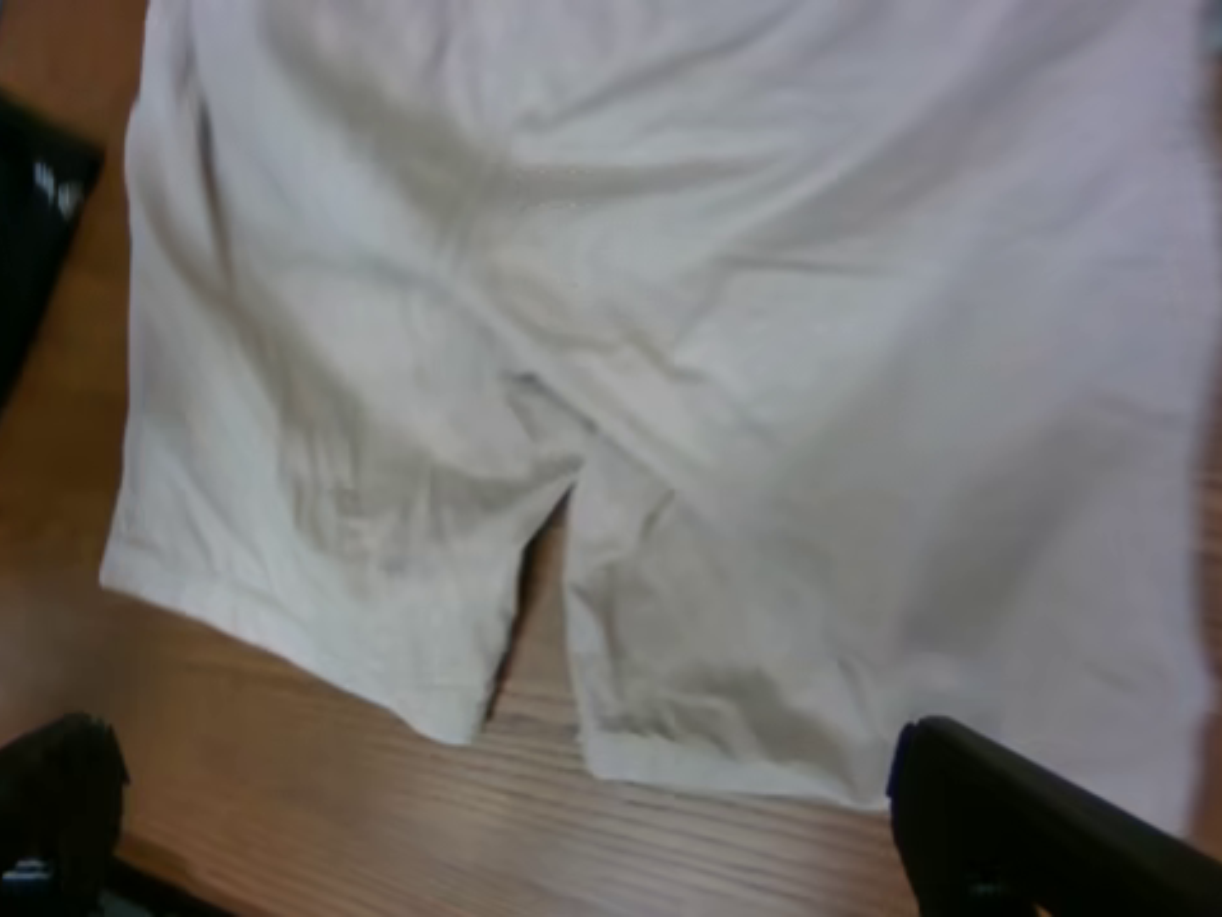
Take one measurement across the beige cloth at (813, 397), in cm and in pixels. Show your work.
Real span ~ 52.9 cm
Opposite edges: (132, 367), (1200, 415)
Span in pixels = sqrt((1200 - 132)**2 + (415 - 367)**2) = 1069 px
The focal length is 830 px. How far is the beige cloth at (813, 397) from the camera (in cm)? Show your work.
Distance from the camera = focal length * real span / span in pixels = 830 * 52.9 / 1069 = 41.1 cm
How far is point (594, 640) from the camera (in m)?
0.412
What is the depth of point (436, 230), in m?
0.426
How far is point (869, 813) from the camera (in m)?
0.373
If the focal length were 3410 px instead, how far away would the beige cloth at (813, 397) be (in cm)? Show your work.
Distance from the camera = focal length * real span / span in pixels = 3410 * 52.9 / 1069 = 168.7 cm
